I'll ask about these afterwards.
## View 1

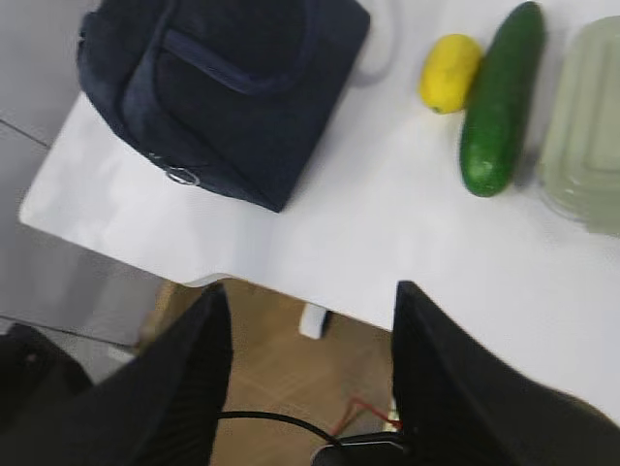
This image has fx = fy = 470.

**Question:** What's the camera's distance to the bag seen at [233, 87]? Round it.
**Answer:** 37 centimeters.

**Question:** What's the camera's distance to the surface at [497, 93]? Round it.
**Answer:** 34 centimeters.

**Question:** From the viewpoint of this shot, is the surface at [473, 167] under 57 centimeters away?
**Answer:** Yes.

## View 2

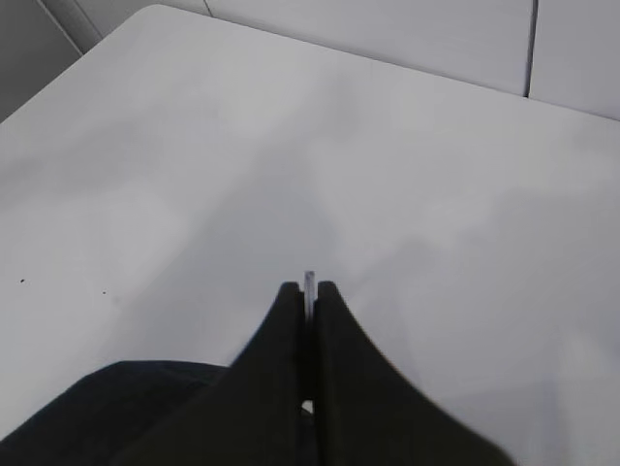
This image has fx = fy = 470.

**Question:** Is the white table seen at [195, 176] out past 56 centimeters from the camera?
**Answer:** No.

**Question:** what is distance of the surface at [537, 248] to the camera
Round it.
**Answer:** 29 centimeters.

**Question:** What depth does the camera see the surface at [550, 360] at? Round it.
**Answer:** 26 centimeters.

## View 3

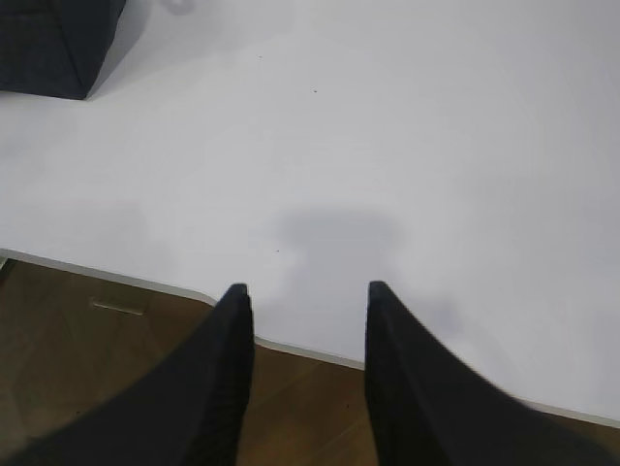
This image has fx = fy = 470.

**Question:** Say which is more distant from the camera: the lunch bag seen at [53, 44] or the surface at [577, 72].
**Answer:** The surface at [577, 72].

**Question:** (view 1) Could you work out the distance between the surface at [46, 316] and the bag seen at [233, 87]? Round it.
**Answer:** 109 centimeters.

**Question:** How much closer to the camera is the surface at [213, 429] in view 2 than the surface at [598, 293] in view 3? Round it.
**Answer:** 32 centimeters.

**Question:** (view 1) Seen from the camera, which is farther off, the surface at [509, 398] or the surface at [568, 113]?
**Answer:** The surface at [568, 113].

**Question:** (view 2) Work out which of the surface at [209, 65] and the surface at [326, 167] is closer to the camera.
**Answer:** The surface at [326, 167].

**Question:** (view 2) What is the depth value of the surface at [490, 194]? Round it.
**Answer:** 33 centimeters.

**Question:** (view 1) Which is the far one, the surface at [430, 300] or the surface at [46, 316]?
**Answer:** The surface at [46, 316].

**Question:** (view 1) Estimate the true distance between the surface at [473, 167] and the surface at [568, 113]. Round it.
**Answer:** 7 centimeters.

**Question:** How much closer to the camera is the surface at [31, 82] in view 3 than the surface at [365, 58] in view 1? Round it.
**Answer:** 7 centimeters.

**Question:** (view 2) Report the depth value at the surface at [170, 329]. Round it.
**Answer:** 34 centimeters.

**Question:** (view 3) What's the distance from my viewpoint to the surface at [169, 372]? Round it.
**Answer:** 8 centimeters.

